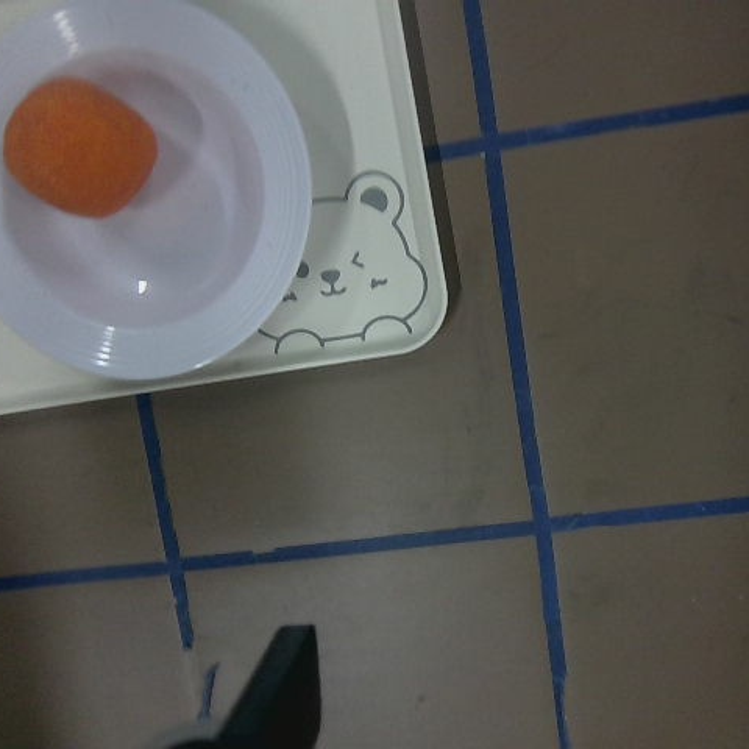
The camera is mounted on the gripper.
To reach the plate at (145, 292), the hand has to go left.
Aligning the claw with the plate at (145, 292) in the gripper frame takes 8.8 in to the left and 3.0 in up.
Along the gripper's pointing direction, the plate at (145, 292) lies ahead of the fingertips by 11.9 in.
